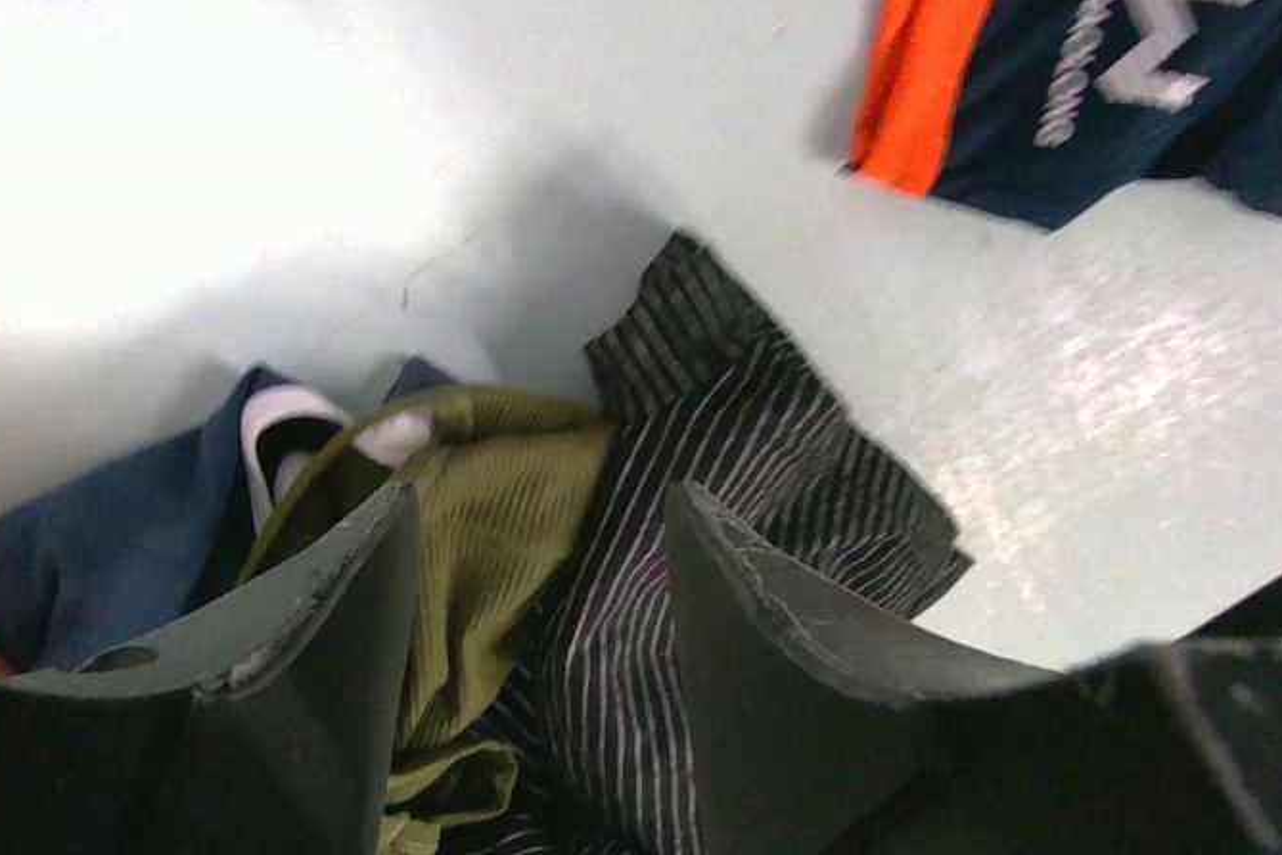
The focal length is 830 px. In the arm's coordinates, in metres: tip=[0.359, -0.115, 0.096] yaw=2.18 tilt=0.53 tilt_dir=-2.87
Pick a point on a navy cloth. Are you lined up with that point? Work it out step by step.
Navy cloth: at (121, 549)
Going straight down, the gripper lands at: (499, 395)
Error right in the image ≈ -0.093 m
Error up in the image ≈ -0.033 m
Image right, in the arm's axes = (cos(yaw), sin(yaw)) = (cos(2.18), sin(2.18)) = (-0.572, 0.820)
Image up, in the arm's axes = (-sin(yaw), cos(yaw)) = (-0.820, -0.572)
Move = error right · image right + error up · image up = -0.093 · (-0.572, 0.820) + (-0.033) · (-0.820, -0.572) = (0.080, -0.057) m
New position = tip + move = (0.359, -0.115) + (0.080, -0.057) = (0.439, -0.172) m
Length of the move = √(0.080² + (-0.057)²) = 0.098 m
Lined up (within 0.02 m)? 0.098 ≥ 0.02, so no
